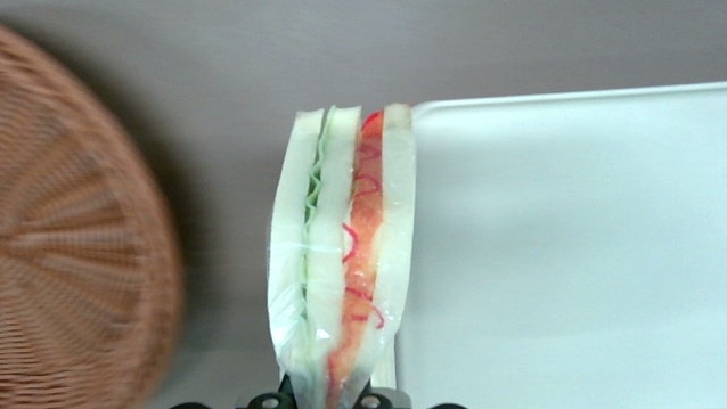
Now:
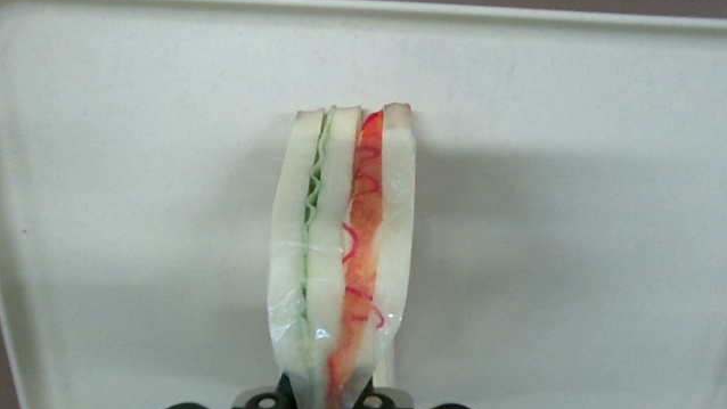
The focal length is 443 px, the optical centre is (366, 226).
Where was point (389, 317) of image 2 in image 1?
moved
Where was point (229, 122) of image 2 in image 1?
[560, 169]
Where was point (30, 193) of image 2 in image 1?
[417, 230]
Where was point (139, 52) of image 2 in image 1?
[504, 130]
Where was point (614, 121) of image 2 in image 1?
out of view
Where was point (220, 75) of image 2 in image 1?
[557, 139]
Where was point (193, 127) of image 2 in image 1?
[534, 175]
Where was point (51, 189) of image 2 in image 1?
[432, 227]
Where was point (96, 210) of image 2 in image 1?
[461, 237]
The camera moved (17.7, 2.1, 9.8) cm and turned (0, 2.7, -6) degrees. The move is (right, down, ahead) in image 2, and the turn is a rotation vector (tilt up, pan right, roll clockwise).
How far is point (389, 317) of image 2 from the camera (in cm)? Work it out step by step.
Match in image 1: it moved, so can't triangulate
Depth ≈ 13.1 cm
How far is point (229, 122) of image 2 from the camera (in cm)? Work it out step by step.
Match in image 1: (560, 169)
Lens distortion: small
Corrected for the turn = (560, 169) rotated by (0, -2.7, 6) degrees = (540, 189)
Disparity in x = 540 - 229 = 311 px
Pixels from centre = 540 - 366 = 174 px
Depth = (focal length · move right - pixels from centre · move ahead) / disparity = (443 · 17.7 - 174 · 9.8) / 311 = (7841.1 - 1705.2) / 311 = 6135.9 / 311 = 19.7 cm
